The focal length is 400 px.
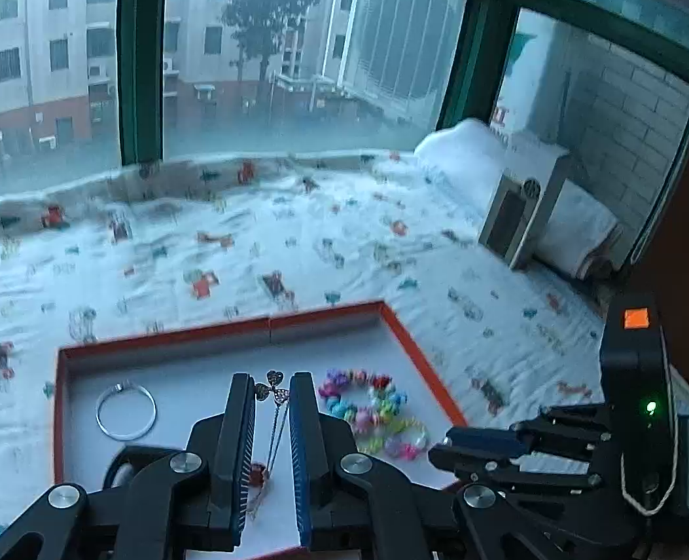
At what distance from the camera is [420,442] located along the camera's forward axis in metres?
0.303

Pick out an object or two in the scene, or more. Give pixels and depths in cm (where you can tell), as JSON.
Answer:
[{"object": "tray", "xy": [417, 355], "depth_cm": 35.2}, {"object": "thin necklace", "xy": [277, 429]}]

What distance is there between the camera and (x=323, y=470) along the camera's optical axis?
0.242ft

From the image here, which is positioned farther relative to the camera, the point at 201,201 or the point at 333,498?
the point at 201,201

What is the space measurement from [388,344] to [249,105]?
0.391 metres

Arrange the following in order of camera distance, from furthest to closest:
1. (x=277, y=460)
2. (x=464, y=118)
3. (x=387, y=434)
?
(x=464, y=118) > (x=387, y=434) > (x=277, y=460)

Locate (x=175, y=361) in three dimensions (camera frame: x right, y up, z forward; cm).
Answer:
(-14.1, -7.0, 31.5)

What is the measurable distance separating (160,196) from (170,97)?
0.443 ft

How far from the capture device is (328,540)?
2.49 inches

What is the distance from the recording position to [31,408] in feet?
0.782

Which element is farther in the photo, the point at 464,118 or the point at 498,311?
the point at 464,118

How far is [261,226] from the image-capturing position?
0.492 meters

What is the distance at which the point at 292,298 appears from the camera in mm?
409

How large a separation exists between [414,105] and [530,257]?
371 mm

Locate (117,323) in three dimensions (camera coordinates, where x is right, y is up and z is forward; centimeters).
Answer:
(-20.8, -4.1, 32.7)

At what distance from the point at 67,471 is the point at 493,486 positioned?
10.71 inches

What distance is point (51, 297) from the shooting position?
12.75 inches

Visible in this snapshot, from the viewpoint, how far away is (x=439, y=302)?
45.6 centimetres
